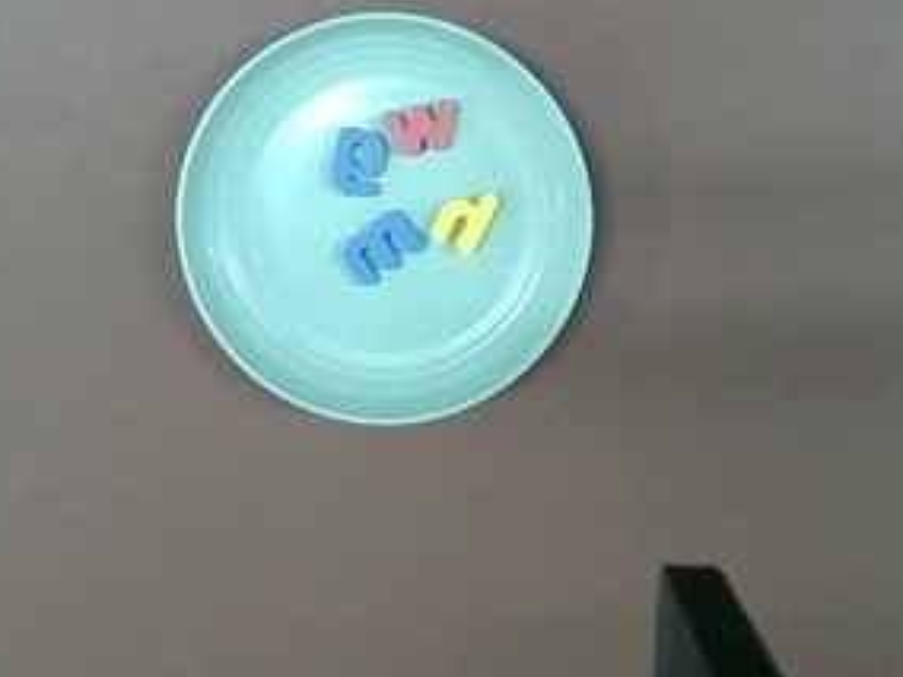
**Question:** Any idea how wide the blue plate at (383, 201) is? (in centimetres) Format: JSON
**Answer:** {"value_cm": 20.0}

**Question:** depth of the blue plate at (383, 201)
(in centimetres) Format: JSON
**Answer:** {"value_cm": 61.1}

